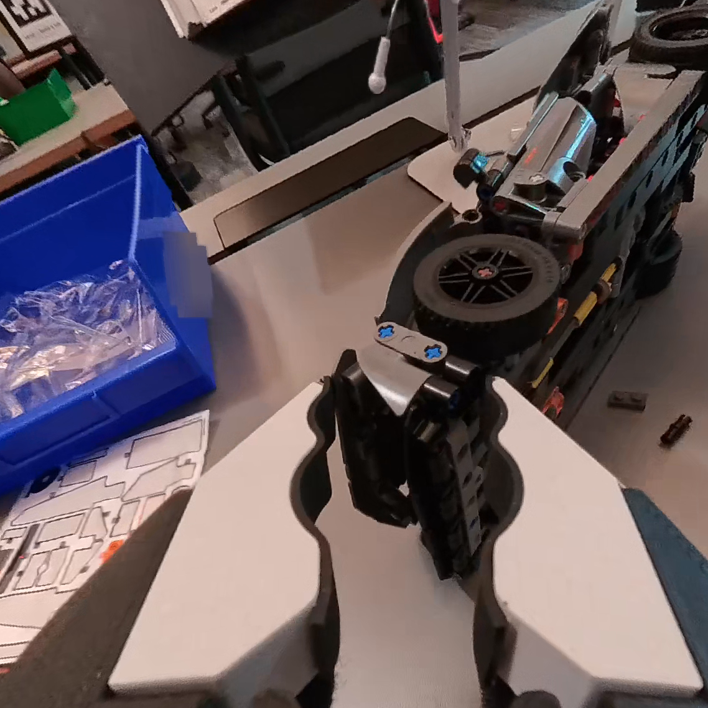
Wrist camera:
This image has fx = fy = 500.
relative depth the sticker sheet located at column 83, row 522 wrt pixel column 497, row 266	16.7 centimetres
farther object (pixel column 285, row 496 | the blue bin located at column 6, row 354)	the blue bin located at column 6, row 354
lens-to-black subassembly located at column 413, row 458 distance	13.4 centimetres
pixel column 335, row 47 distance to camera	131.0 centimetres
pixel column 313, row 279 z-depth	43.3 centimetres
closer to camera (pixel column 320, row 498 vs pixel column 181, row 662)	pixel column 181, row 662
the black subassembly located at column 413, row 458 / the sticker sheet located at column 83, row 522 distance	26.8 centimetres
